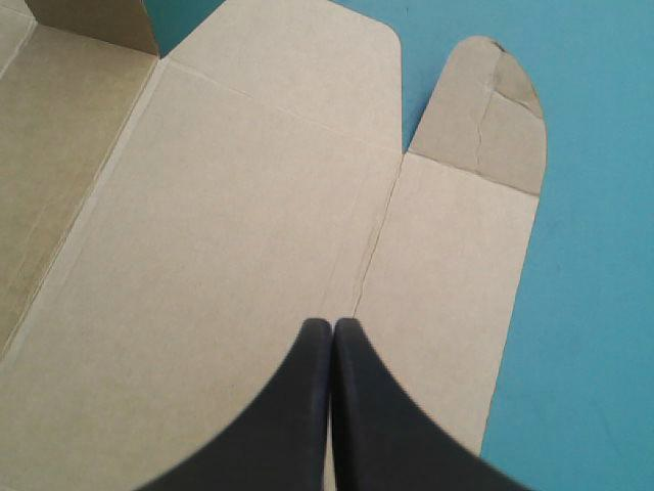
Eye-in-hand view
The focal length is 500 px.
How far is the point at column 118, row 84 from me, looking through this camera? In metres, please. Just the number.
0.355
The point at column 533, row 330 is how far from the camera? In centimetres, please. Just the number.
33.2
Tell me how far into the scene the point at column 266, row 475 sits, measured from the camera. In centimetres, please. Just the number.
6.2
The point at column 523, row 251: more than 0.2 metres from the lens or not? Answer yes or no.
Yes.
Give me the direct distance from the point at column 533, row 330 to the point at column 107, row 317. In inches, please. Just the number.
10.6
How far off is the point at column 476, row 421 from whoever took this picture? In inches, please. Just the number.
12.2
